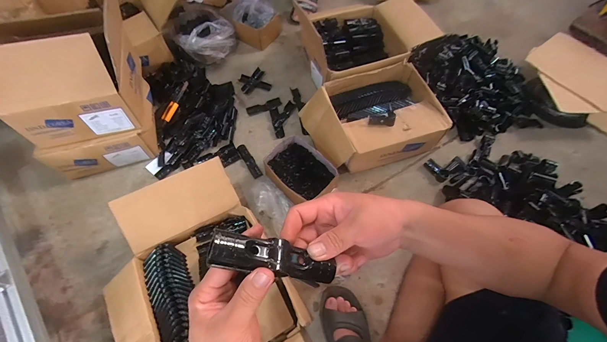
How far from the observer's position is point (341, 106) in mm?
926

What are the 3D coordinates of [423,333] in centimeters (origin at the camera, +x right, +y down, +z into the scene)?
(21.0, 28.3, 48.4)

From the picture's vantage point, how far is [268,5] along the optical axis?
3.762ft

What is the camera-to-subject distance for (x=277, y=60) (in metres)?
1.128

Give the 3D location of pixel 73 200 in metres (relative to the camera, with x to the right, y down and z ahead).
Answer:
(-0.694, 0.088, 0.839)

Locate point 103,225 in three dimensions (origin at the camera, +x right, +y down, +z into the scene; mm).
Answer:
(-574, 156, 796)

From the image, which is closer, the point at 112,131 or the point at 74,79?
the point at 74,79

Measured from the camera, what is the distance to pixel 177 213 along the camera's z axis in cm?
66.8

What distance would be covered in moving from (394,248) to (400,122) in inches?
23.58

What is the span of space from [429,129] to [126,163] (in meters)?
0.934

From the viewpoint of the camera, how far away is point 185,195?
26.55 inches

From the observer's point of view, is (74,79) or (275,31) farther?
(275,31)

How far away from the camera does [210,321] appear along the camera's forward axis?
256 mm

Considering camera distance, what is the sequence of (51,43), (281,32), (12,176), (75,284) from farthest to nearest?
(281,32), (12,176), (75,284), (51,43)

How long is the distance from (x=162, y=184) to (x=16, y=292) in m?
0.358

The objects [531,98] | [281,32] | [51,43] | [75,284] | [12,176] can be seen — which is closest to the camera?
[51,43]

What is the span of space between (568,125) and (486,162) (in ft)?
1.305

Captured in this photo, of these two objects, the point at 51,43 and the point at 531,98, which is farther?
the point at 531,98

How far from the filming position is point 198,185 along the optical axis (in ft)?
2.233

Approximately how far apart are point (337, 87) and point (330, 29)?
0.284 metres

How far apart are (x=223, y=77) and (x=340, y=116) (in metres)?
0.498

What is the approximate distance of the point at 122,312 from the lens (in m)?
0.618

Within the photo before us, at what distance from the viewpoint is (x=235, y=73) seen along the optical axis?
1097mm
